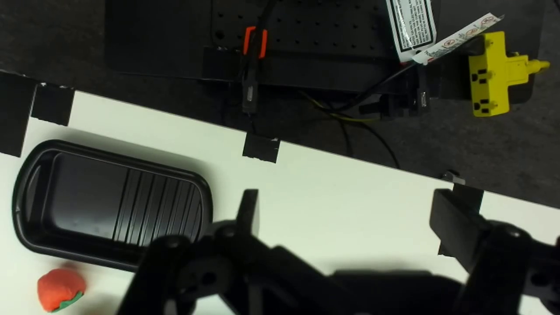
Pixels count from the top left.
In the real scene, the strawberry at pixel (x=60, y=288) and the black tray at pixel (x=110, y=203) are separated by 13.0 cm, point to point.
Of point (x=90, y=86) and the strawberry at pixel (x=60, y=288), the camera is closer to the strawberry at pixel (x=60, y=288).
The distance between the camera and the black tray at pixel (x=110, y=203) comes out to 46.8 cm.
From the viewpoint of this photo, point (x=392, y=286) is 9.1 cm away.
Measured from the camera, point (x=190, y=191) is 47.2 cm away.
